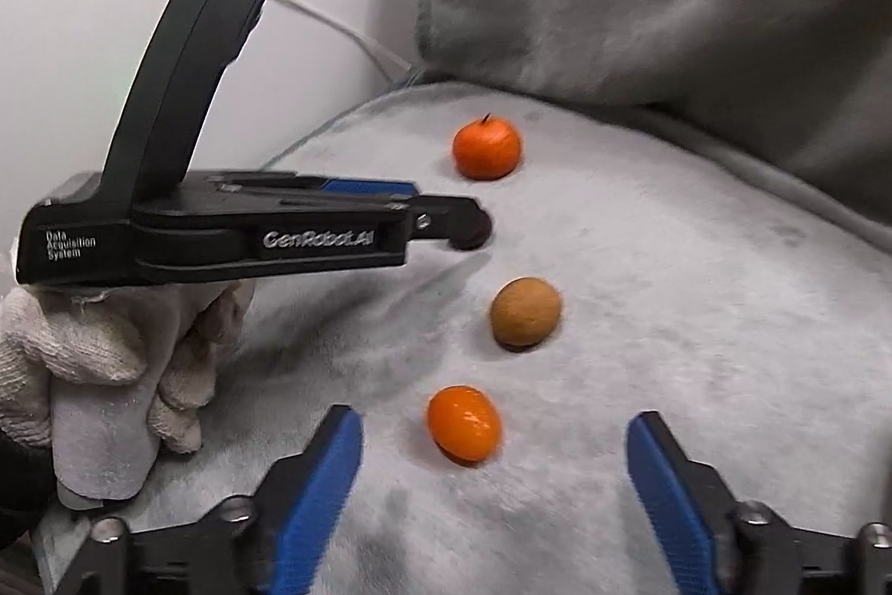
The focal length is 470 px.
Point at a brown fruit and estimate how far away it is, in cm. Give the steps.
Location: (526, 311)
Edges: (495, 342), (552, 285)
Apparent size = √((552 - 495)² + (342 - 285)²) = 81 px
True size ≈ 3.2 cm
Distance = focal length · true size / apparent size = 470 · 3.2 / 81 = 18.6 cm
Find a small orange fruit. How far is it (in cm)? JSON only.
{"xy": [464, 424], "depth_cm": 15.4}
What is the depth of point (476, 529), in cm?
14.4
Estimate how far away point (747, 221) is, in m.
0.222
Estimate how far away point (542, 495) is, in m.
0.149
